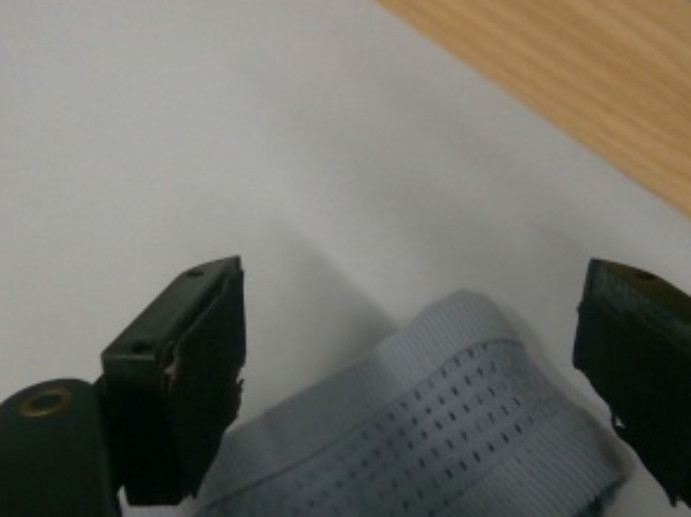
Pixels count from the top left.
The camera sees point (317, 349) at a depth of 0.13 m.
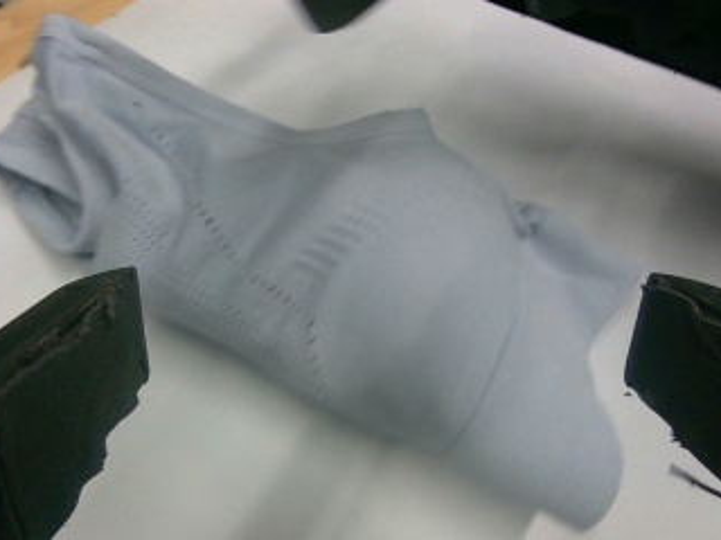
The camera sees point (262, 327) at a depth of 0.20 m.
